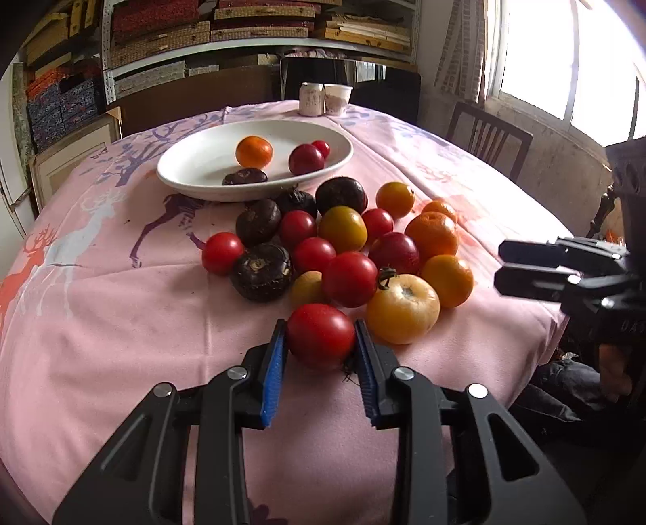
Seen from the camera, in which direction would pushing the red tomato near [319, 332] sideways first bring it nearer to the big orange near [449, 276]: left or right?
right
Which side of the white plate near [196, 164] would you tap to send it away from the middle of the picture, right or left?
right
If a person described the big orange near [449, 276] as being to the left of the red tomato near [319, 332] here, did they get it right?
no
